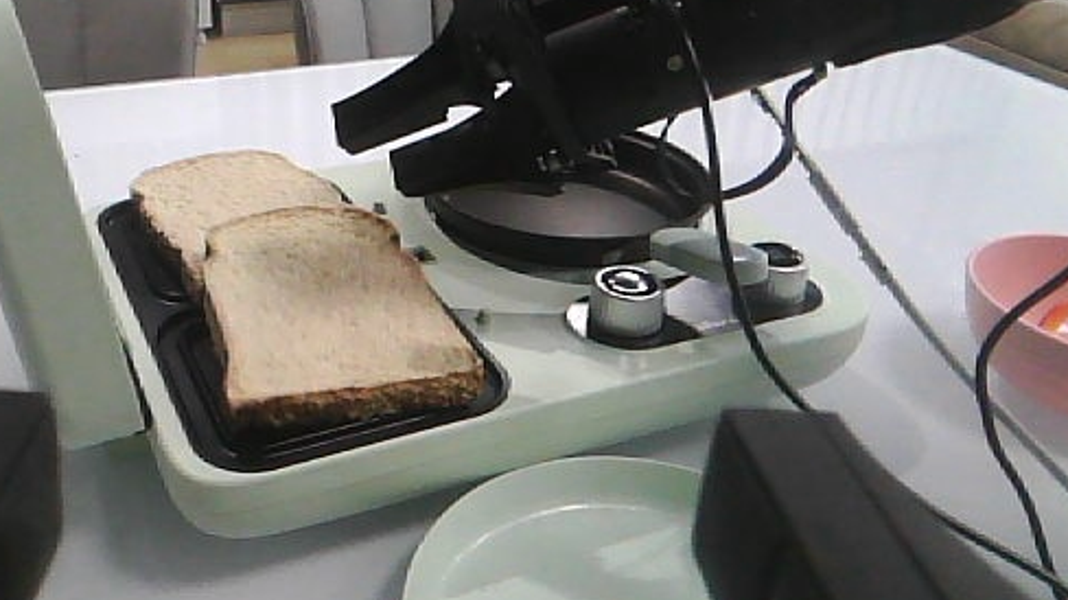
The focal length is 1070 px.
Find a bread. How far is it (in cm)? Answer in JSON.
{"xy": [333, 331], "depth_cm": 45.1}
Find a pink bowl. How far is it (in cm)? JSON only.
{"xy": [1042, 353], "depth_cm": 49.9}
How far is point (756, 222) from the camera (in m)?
0.595
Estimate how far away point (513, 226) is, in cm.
58.3
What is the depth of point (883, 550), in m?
0.085
